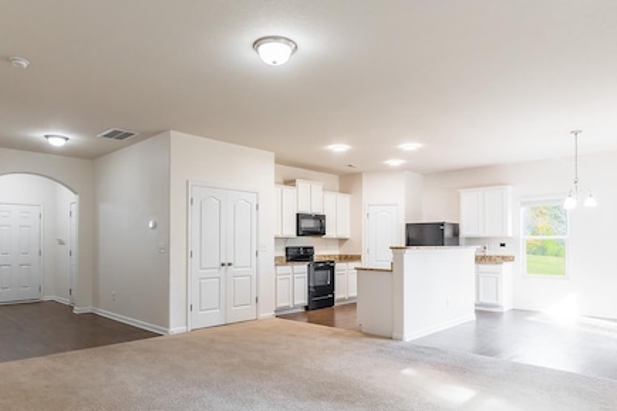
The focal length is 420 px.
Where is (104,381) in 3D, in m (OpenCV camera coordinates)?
(-1.80, 1.56, 3.51)

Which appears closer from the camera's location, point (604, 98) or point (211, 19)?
point (211, 19)

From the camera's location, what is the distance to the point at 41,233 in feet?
29.7

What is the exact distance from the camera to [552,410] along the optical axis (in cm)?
305

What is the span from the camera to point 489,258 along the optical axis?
314 inches

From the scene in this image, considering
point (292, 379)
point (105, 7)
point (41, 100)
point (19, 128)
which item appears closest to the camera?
point (105, 7)

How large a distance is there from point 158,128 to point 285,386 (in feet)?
12.3

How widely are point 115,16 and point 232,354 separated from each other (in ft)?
10.9

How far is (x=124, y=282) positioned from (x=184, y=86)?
3.66m

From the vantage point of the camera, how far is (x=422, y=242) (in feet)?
27.1

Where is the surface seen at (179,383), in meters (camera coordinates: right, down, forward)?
(-1.12, 1.55, 3.51)

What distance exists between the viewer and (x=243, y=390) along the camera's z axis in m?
3.37

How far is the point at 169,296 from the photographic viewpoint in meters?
5.44

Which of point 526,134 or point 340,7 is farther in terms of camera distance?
point 526,134

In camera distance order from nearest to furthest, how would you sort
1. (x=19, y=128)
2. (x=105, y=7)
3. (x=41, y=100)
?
(x=105, y=7), (x=41, y=100), (x=19, y=128)

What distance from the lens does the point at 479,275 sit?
25.8 feet

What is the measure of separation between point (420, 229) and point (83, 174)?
20.7 feet

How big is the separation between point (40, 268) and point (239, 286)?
17.9 feet

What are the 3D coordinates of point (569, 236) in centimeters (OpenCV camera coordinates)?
(445, 57, 746)

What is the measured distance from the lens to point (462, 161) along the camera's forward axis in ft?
26.1

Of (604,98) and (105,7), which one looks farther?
(604,98)

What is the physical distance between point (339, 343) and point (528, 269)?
4.67 m

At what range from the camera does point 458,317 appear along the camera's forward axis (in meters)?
6.38
